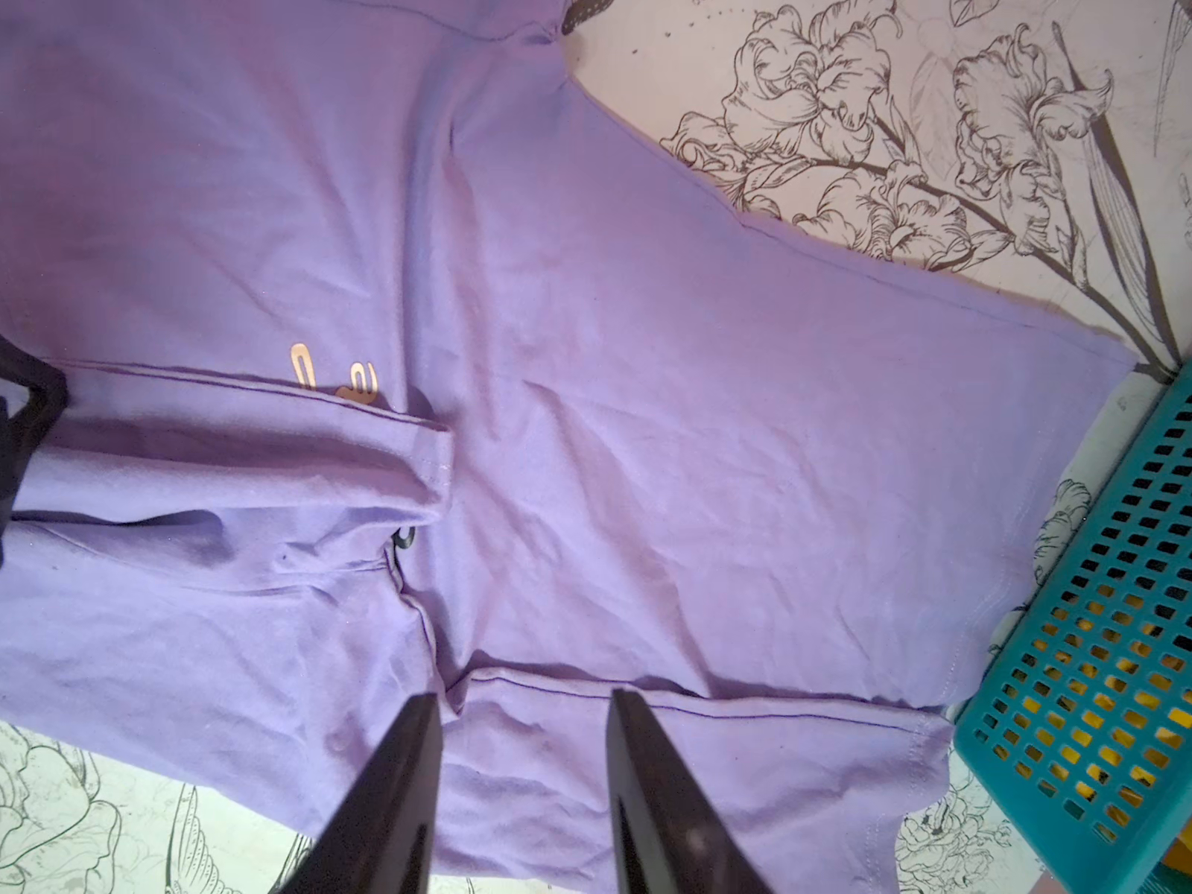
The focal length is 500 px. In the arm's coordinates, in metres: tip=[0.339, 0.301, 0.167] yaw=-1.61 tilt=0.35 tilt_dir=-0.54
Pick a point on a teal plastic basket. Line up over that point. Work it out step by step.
Teal plastic basket: at (1105, 724)
Where the gripper would land: (474, 497)
Error right in the picture: about 0.323 m
Error up in the picture: about -0.111 m
Picture right, in the arm's axes = (cos(yaw), sin(yaw)) = (cos(-1.61), sin(-1.61)) = (-0.039, -0.999)
Picture up, in the arm's axes = (-sin(yaw), cos(yaw)) = (0.999, -0.039)
Move = error right * picture right + error up * picture up = 0.323 * (-0.039, -0.999) + (-0.111) * (0.999, -0.039) = (-0.123, -0.318) m
Goal = tip + move = (0.339, 0.301) + (-0.123, -0.318) = (0.216, -0.017) m
Length of the move = sqrt((-0.123)^2 + (-0.318)^2) = 0.341 m
Already lined up (within 0.02 m)? 0.341 >= 0.02, so no
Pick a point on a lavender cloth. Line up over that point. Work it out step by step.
Lavender cloth: at (723, 486)
Where the gripper would land: (474, 497)
Error right in the picture: about 0.133 m
Error up in the picture: about 0.000 m
Picture right, in the arm's axes = (cos(yaw), sin(yaw)) = (cos(-1.61), sin(-1.61)) = (-0.039, -0.999)
Picture up, in the arm's axes = (-sin(yaw), cos(yaw)) = (0.999, -0.039)
Move = error right * picture right + error up * picture up = 0.133 * (-0.039, -0.999) + 0.000 * (0.999, -0.039) = (-0.005, -0.133) m
Goal = tip + move = (0.339, 0.301) + (-0.005, -0.133) = (0.334, 0.168) m
Length of the move = sqrt((-0.005)^2 + (-0.133)^2) = 0.133 m
Already lined up (within 0.02 m)? 0.133 >= 0.02, so no
